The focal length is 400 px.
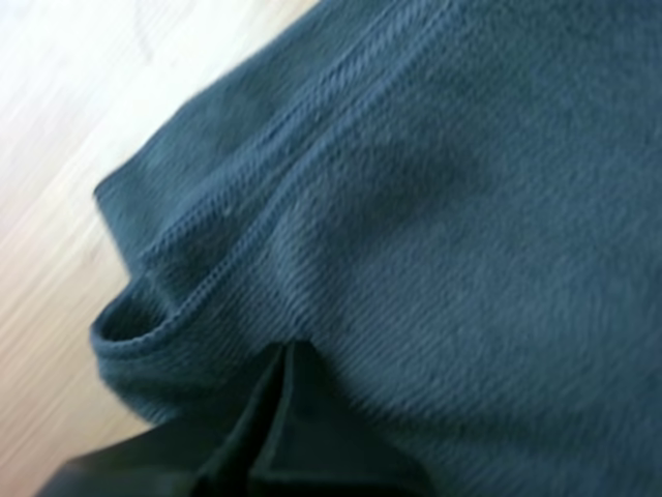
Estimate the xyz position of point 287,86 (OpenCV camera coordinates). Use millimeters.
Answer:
(-16, -55, 132)

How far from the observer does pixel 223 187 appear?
0.416 feet

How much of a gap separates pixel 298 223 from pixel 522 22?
0.089 m

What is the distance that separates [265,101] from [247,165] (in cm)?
2.4

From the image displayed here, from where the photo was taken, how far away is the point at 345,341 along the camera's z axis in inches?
4.68

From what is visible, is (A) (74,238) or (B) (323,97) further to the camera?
(A) (74,238)

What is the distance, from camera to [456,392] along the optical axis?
0.110m

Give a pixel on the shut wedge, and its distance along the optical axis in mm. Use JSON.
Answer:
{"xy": [288, 354], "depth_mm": 109}

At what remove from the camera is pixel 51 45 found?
0.177 metres

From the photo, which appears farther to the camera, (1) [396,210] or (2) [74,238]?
(2) [74,238]

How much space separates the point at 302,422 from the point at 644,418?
3.76 inches

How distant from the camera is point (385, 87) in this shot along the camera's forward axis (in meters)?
0.120

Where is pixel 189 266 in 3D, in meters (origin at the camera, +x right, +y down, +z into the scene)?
(-0.047, 0.005, 0.129)

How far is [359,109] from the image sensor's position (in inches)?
4.72

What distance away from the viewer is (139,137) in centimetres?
16.2

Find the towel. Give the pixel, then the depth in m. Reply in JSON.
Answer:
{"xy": [464, 206], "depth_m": 0.123}

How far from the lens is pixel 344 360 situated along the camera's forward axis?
4.63 inches

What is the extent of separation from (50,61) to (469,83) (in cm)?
18.0

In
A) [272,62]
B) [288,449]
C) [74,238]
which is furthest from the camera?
[74,238]
